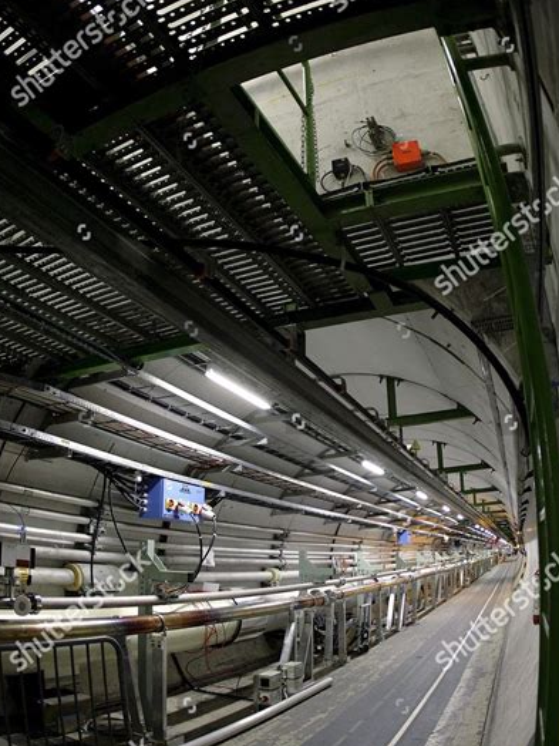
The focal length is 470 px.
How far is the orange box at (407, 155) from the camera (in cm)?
255.5
